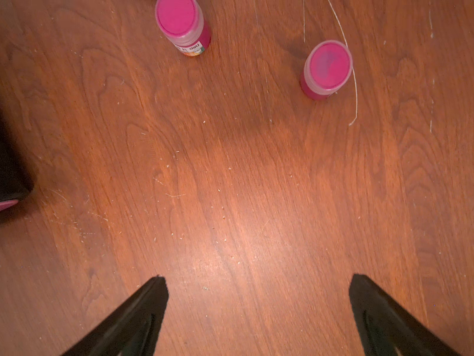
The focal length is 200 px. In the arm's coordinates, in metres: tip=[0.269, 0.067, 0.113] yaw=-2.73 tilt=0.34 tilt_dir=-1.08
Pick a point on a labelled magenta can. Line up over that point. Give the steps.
Labelled magenta can: pixel (183, 25)
Where the gripper would land: (267, 217)
Offset right in the picture: about -0.064 m
Offset up in the picture: about 0.148 m
Picture right, in the arm's axes = (cos(yaw), sin(yaw)) = (cos(-2.73), sin(-2.73)) = (-0.916, -0.400)
Picture up, in the arm's axes = (-sin(yaw), cos(yaw)) = (0.400, -0.916)
Move = offset right * picture right + offset up * picture up = -0.064 * (-0.916, -0.400) + 0.148 * (0.400, -0.916) = (0.118, -0.110) m
New position = tip + move = (0.269, 0.067) + (0.118, -0.110) = (0.387, -0.043) m
Distance to move = sqrt(0.118^2 + (-0.110)^2) = 0.161 m
Lined up to begin with (within 0.02 m)? 0.161 >= 0.02, so no
